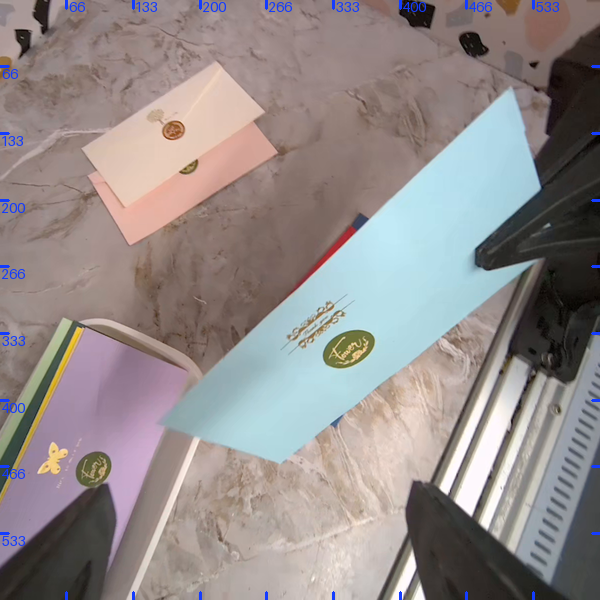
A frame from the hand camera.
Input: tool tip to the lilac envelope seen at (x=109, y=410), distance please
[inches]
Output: 10.4 inches
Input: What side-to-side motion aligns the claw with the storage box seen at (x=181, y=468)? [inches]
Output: 2.7 inches to the left
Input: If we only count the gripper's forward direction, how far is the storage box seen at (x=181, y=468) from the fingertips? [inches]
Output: 5.6 inches
